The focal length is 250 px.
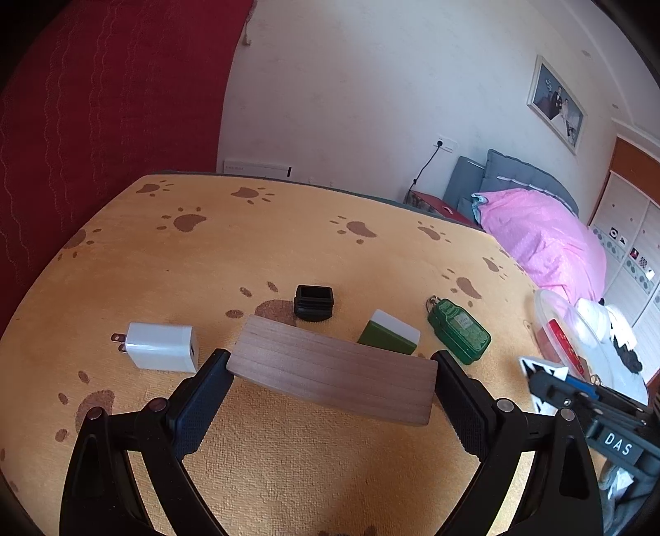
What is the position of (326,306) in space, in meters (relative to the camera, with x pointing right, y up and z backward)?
(-0.003, -0.019, -0.189)

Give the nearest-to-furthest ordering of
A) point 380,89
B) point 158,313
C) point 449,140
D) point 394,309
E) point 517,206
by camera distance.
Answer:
point 158,313, point 394,309, point 380,89, point 517,206, point 449,140

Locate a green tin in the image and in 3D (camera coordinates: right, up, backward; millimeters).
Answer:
[460, 330], at (116, -45, -203)

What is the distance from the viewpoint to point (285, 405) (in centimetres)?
14.0

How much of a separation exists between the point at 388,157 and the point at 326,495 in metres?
1.662

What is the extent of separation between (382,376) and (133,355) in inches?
5.43

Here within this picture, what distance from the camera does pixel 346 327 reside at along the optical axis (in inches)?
7.93

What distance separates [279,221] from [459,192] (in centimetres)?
165.9

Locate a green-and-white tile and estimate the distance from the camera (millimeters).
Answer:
(390,338), 170 millimeters

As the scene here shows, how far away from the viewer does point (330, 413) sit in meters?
0.142

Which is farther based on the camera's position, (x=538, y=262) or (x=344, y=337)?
(x=538, y=262)

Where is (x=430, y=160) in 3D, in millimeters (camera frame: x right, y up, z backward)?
(676, 808, -1494)

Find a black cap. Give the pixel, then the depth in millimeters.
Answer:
[314, 302], 186 millimeters

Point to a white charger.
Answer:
(161, 346)

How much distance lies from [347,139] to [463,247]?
123.0cm

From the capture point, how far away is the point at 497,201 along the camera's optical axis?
135.1 centimetres

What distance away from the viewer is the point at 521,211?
1.208 meters

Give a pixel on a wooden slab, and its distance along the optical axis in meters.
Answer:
(332, 373), 0.100 meters

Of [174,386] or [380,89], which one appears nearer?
[174,386]

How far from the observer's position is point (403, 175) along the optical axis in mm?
1534

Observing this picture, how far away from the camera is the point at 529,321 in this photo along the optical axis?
289 millimetres

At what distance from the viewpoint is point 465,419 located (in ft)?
0.237
